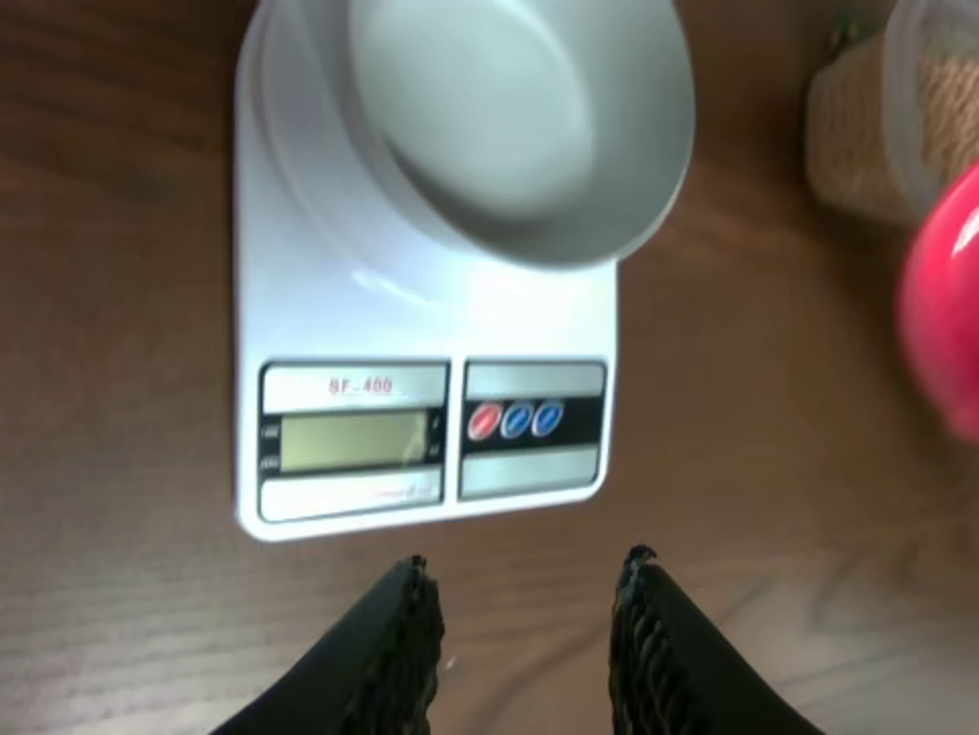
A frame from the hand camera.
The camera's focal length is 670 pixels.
[request] how far ahead of the gripper tips is the small round tan-yellow beans near (967, 92) along its axis
[reply] 35.2 centimetres.
[request] does the gripper need to shift left to line up with the small round tan-yellow beans near (967, 92)
[reply] No.
[request] Give the up/down error between the gripper's forward axis and the small round tan-yellow beans near (967, 92), measured in the wrist camera view.
[reply] Up 4.8 centimetres.
